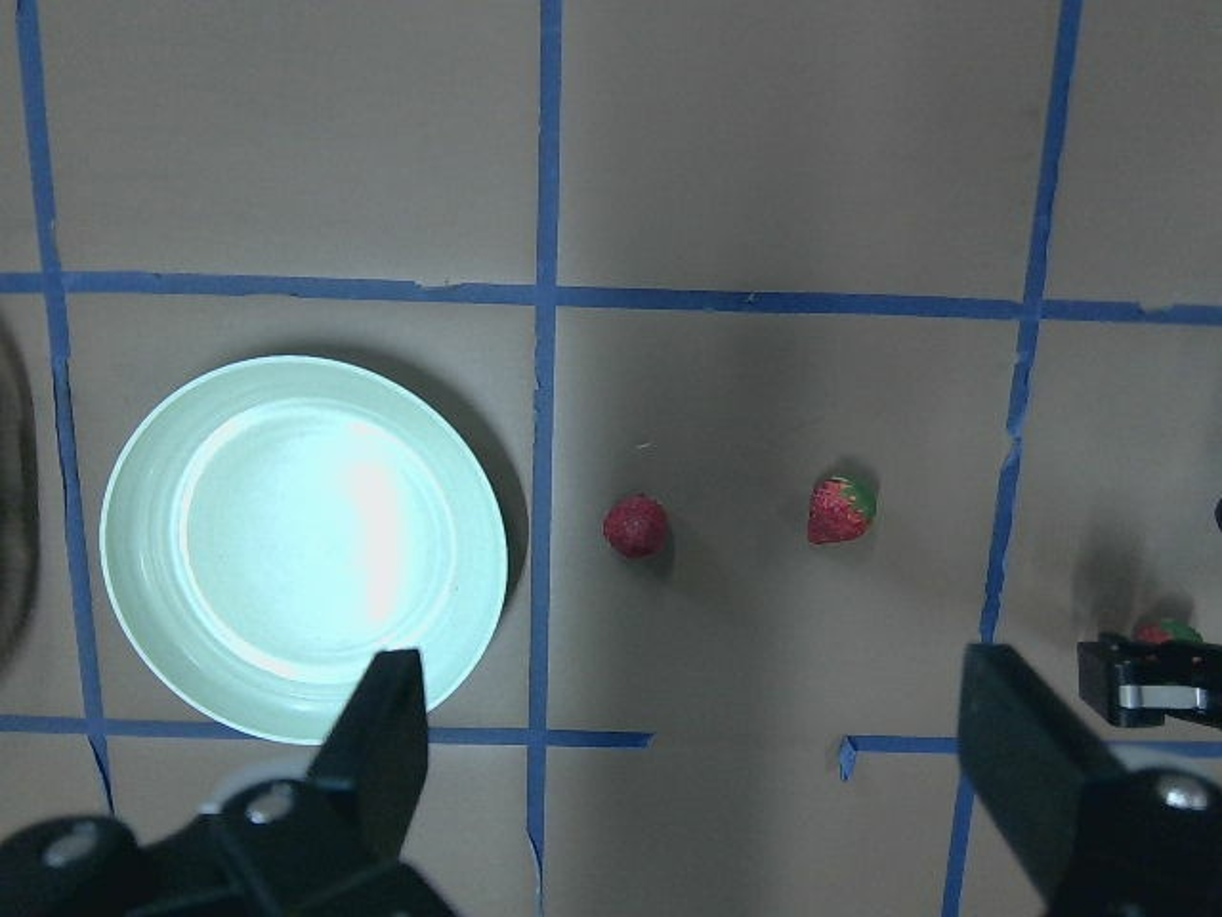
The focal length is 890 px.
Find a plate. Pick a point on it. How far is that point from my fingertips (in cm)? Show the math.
Where the fingertips would meet: pixel (690, 671), depth: about 15.9 cm
Plate: pixel (302, 524), depth: about 45.0 cm
Ahead = object depth - fingertip depth = 45.0 - 15.9 = 29.1 cm
Right of the fingertips: about -17.4 cm
Down from the fingertips: about -0.4 cm
Distance = sqrt(ahead^2 + right^2 + down^2) = sqrt(29.1^2 + (-17.4)^2 + (-0.4)^2) = 33.9 cm
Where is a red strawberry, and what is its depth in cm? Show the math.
Location: (842, 505)
Opposite edges: (810, 510), (875, 510)
Size in pixels = 875 - 810 = 65 px
Physical size: about 3.1 cm
Distance = focal length * physical size / size in pixels = 890 * 3.1 / 65 = 42.4 cm
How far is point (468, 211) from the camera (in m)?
0.423
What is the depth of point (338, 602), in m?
0.459
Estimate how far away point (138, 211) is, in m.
0.421
